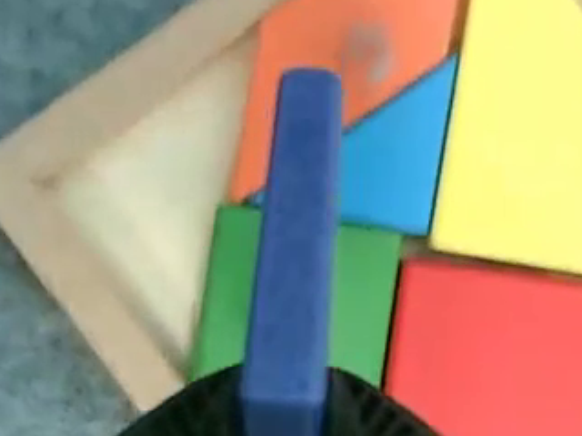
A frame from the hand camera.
**Camera distance of pixel (365, 53)?**
about 15.4 cm

**how far apart pixel (343, 294) and pixel (13, 239)**
about 6.2 cm

**Compute the depth of the tray @ (22, 188) in camera coordinates.**
about 15.5 cm

**What's the camera's distance to pixel (13, 239)?**
about 15.5 cm

